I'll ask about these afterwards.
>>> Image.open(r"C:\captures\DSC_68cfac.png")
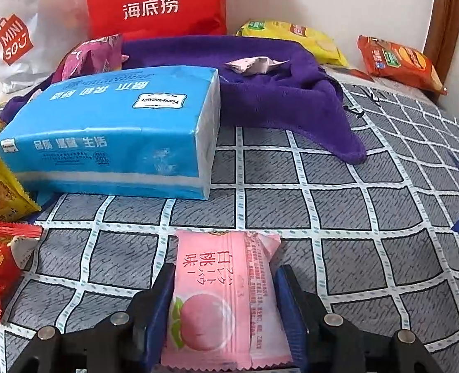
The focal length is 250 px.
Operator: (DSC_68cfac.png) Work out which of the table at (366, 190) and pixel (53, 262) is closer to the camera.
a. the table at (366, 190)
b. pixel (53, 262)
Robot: b. pixel (53, 262)
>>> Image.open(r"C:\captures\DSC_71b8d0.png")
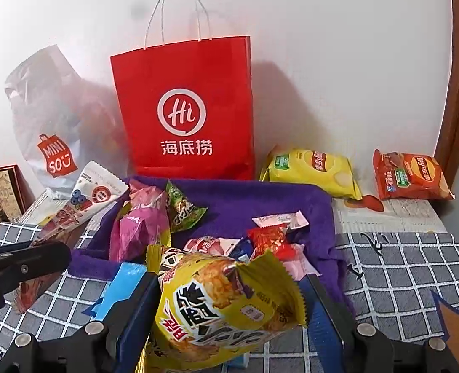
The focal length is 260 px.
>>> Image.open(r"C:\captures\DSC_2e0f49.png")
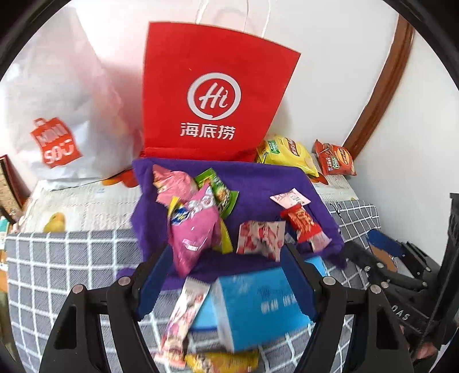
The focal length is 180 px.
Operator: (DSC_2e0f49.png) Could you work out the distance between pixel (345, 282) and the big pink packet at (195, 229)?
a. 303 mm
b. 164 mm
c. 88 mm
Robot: a. 303 mm
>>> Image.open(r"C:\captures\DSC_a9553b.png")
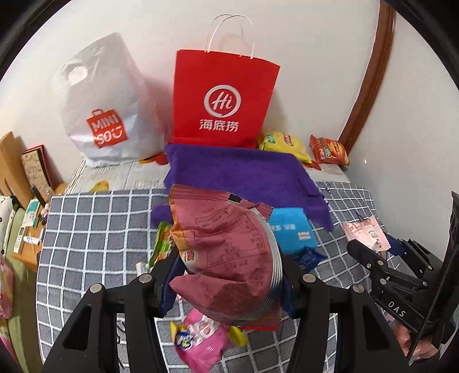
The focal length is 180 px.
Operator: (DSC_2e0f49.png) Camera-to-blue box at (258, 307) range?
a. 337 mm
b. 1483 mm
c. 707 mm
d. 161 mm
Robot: d. 161 mm
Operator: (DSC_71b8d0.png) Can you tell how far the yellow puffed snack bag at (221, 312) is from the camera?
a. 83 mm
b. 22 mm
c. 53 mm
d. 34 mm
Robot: a. 83 mm
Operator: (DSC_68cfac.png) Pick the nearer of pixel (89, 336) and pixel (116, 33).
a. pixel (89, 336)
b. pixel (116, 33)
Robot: a. pixel (89, 336)
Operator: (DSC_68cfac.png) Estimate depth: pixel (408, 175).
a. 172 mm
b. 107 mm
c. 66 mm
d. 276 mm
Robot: a. 172 mm
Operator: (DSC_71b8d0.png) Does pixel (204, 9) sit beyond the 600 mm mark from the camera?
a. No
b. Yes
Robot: a. No
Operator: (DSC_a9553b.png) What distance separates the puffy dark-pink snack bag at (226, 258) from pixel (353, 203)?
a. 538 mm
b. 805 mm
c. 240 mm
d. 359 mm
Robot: a. 538 mm
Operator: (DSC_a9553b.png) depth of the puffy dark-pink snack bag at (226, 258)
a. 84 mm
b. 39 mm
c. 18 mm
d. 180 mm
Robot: a. 84 mm
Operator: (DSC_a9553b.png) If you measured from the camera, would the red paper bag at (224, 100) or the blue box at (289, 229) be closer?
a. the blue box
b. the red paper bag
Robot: a. the blue box
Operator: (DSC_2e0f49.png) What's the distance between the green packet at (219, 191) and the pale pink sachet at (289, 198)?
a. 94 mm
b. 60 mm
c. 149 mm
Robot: c. 149 mm
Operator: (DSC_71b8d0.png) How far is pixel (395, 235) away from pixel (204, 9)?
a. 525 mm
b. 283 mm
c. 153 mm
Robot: a. 525 mm
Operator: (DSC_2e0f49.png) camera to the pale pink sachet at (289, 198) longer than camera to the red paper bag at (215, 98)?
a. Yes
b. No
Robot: a. Yes
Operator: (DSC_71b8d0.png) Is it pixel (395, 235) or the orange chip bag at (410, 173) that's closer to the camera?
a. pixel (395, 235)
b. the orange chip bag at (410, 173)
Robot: a. pixel (395, 235)
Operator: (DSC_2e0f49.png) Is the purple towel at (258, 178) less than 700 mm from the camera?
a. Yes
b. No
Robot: a. Yes
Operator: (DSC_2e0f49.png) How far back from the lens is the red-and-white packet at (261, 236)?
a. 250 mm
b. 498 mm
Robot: a. 250 mm
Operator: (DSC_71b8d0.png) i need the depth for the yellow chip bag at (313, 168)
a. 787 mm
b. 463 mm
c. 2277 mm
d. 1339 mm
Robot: b. 463 mm
